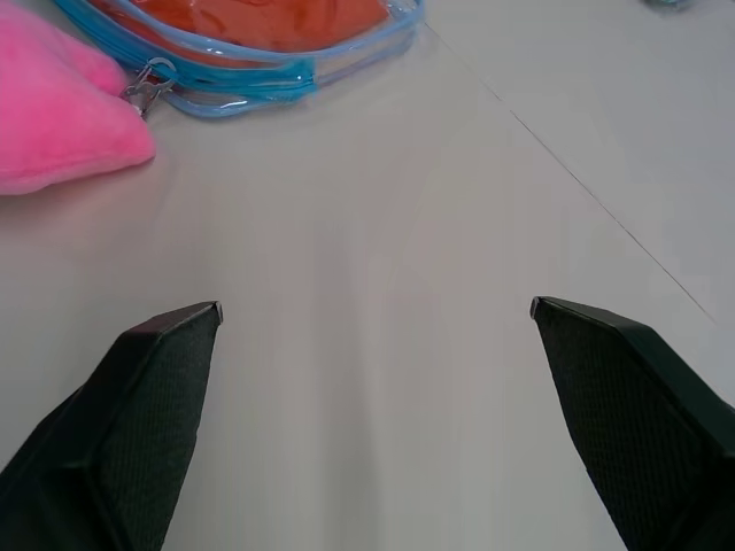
Of the pouch at column 258, row 75 and the heart at column 56, row 110, the one with the larger depth is the pouch.
The range from the camera to the surface at column 655, row 503 is 6.3 centimeters.
Out of the surface at column 531, row 140 and the surface at column 686, row 374, the one further from the camera is the surface at column 531, row 140.
The camera sees the surface at column 660, row 520 at a depth of 6.2 centimeters.
Comparing how far the surface at column 335, row 527 and the surface at column 337, row 308 are from the camera, the farther is the surface at column 337, row 308.
The depth at the surface at column 18, row 117 is 15.3 centimeters.
